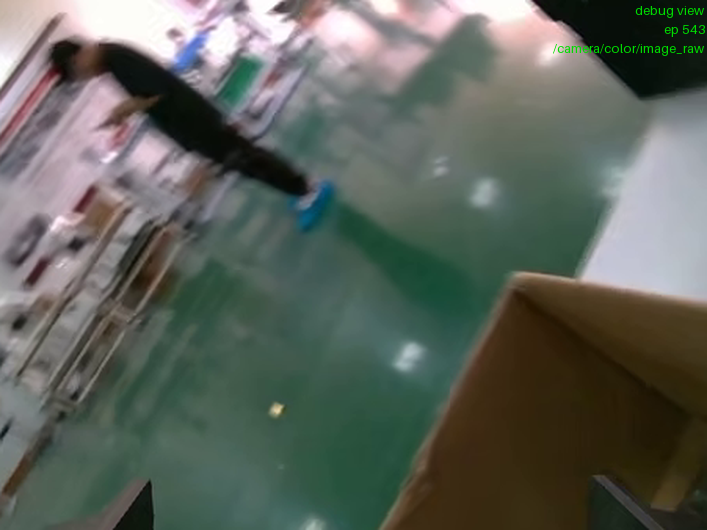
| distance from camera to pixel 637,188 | 20.2 inches. |
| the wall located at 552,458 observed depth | 12.9 inches. |
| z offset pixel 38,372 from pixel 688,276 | 226.3 inches. |
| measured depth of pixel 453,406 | 11.8 inches. |
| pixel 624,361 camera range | 13.0 inches. |
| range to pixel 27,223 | 251.8 inches. |
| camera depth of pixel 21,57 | 247.6 inches. |
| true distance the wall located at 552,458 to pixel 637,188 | 11.0 inches. |
